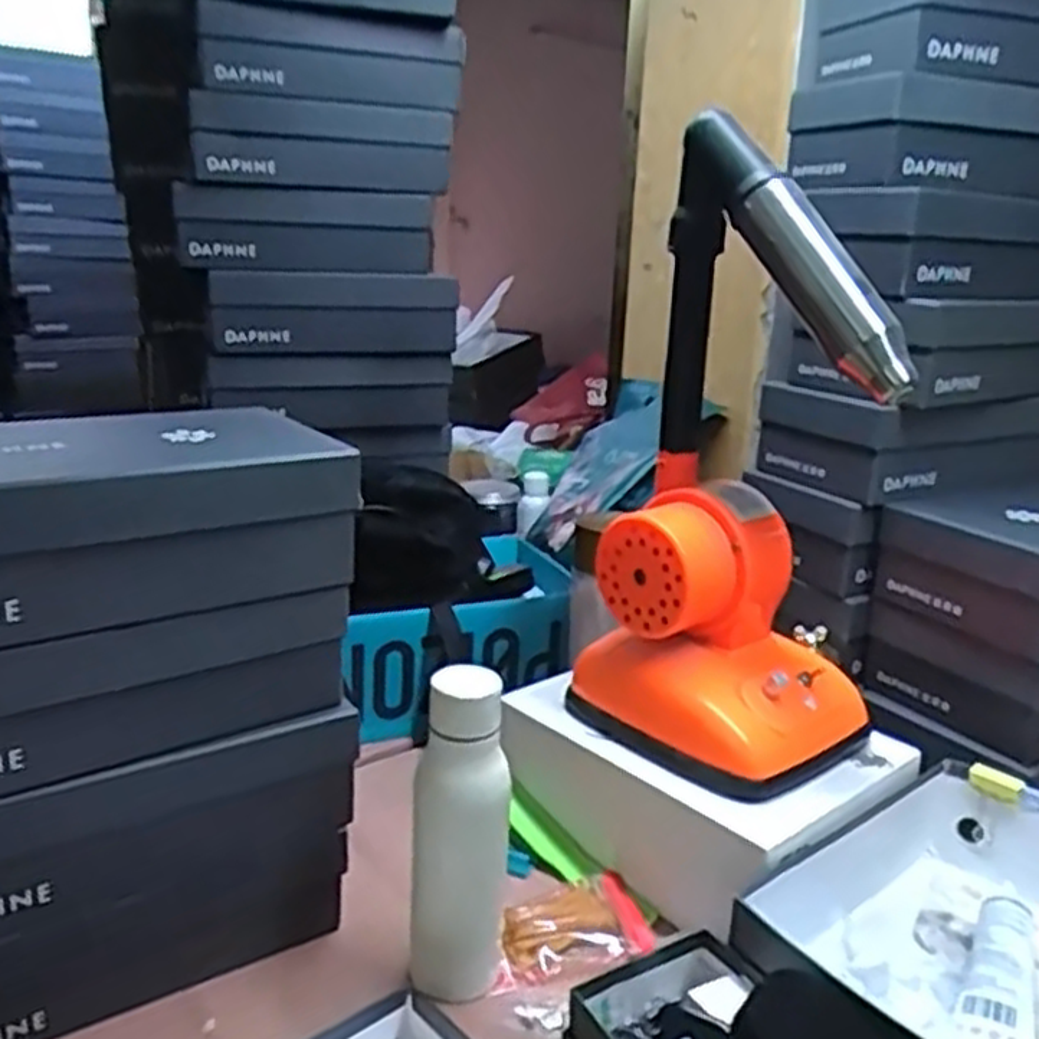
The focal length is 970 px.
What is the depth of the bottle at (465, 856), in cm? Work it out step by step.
Edge pixels: (465, 665), (454, 1004)
Real size ≈ 23.2 cm
Size in pixels = √((465 − 454)² + (1004 − 665)²) = 339 px
Depth = focal length × real size / size in pixels = 970 × 23.2 / 339 = 66.4 cm
